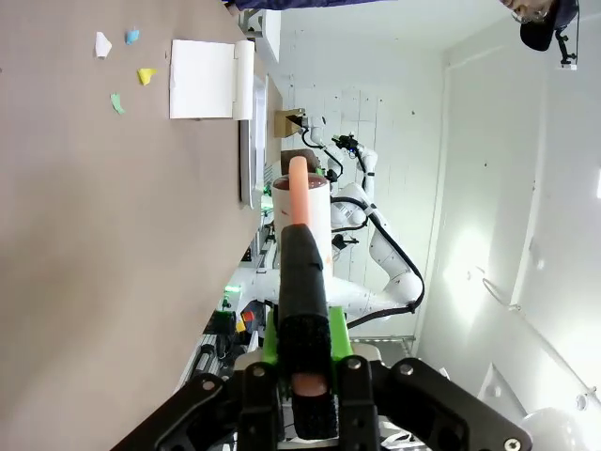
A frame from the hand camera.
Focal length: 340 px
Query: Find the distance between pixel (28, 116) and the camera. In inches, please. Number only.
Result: 5.8
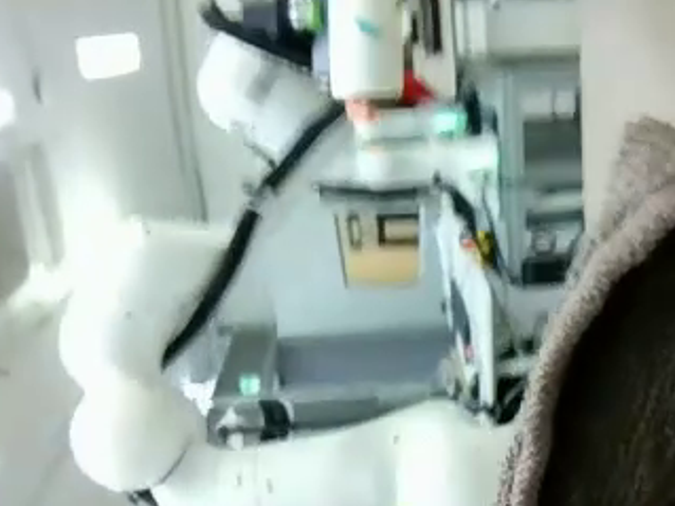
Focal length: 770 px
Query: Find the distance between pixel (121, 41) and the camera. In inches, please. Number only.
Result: 181.3
